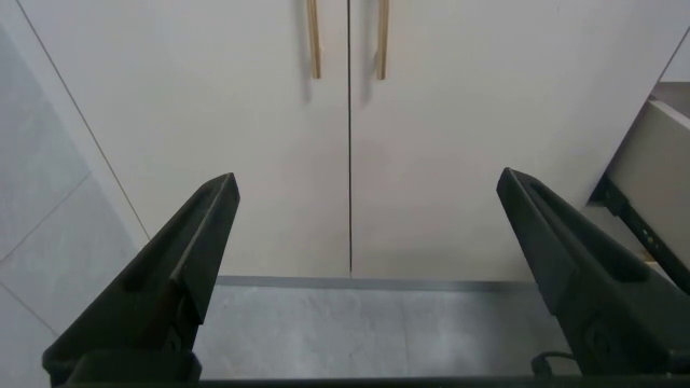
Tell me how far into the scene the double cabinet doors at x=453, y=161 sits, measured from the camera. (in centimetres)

approximately 52.9 cm

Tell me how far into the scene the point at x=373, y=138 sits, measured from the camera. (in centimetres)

approximately 50.9 cm

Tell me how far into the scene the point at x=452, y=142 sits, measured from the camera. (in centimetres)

approximately 50.9 cm

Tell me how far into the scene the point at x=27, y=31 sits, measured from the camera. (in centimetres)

approximately 42.4 cm

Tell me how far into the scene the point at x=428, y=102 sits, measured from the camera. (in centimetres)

approximately 47.0 cm

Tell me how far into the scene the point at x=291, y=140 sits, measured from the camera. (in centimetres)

approximately 51.3 cm

